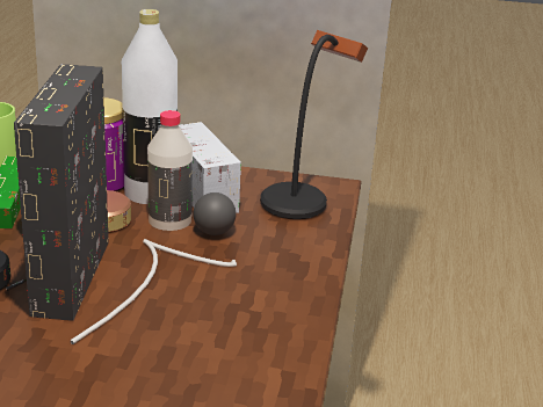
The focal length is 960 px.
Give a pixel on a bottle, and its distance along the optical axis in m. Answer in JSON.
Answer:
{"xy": [169, 175], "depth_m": 1.453}

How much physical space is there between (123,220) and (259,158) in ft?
2.063

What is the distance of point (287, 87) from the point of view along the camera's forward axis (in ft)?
6.502

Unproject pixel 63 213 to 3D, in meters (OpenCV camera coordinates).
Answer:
(-0.261, 0.013, 1.195)

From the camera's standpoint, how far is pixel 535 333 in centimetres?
276.0

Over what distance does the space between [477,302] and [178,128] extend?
1676mm

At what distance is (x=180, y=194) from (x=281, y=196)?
190 millimetres

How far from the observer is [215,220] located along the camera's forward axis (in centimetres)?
145.3

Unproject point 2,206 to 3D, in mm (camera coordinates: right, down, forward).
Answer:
(-413, 5, 1461)

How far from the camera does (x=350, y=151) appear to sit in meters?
2.025

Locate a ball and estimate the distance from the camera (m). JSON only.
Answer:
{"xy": [215, 213], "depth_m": 1.452}

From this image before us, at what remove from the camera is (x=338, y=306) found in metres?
1.338

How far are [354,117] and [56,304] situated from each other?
914 millimetres

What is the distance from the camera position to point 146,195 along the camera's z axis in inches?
61.52

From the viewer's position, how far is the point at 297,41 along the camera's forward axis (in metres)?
1.932

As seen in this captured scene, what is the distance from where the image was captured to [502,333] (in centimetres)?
275.1
